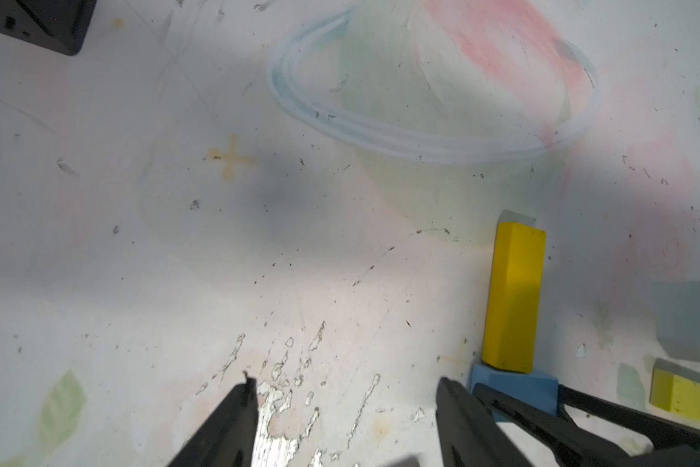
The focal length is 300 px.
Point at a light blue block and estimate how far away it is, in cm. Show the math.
Position in the image: (533, 388)
Edges: (471, 371), (557, 396)
Apparent size = √((557 − 471)² + (396 − 371)²) = 90 px
Real size ≈ 5.7 cm
Depth = focal length × real size ÷ apparent size = 300 × 5.7 ÷ 90 = 19.0 cm
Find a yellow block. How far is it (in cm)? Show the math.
Position in the image: (520, 241)
Edges: (489, 294), (539, 299)
Apparent size = √((539 − 489)² + (299 − 294)²) = 50 px
Real size ≈ 3.2 cm
Depth = focal length × real size ÷ apparent size = 300 × 3.2 ÷ 50 = 19.2 cm
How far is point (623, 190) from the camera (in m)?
0.262
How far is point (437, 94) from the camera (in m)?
0.210
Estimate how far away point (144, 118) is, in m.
0.156
